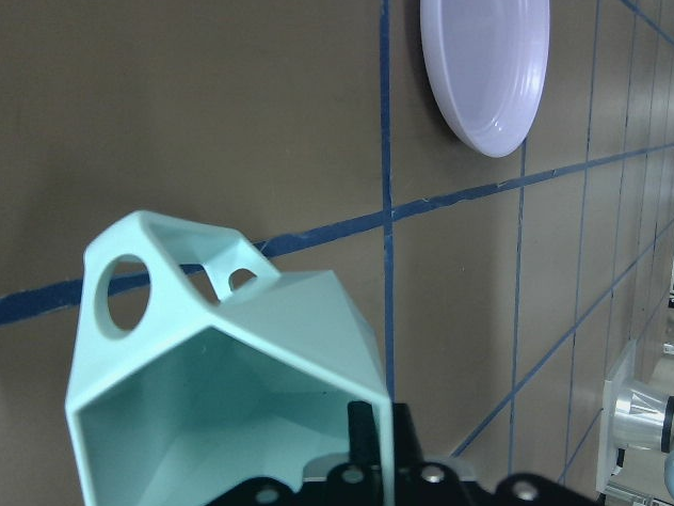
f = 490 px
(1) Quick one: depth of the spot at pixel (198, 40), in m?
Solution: About 0.207m.
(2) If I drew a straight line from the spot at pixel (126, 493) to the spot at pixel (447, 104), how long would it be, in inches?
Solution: It's about 11.0in.
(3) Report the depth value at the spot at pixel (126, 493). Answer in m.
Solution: Somewhere near 0.145m.
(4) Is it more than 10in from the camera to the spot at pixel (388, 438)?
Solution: no
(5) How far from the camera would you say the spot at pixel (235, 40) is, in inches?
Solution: Maybe 8.7in.
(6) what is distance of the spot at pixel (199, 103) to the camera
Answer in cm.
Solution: Approximately 21.1cm.
